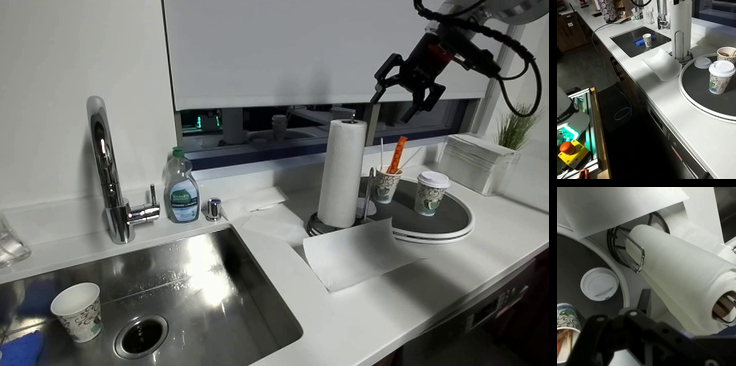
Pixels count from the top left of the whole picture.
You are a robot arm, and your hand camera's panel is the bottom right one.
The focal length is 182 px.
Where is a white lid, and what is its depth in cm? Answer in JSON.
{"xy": [599, 283], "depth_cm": 45.4}
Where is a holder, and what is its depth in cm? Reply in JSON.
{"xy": [611, 243], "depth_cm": 44.7}
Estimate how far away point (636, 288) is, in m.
0.538
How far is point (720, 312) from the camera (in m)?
0.233
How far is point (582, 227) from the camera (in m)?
0.386
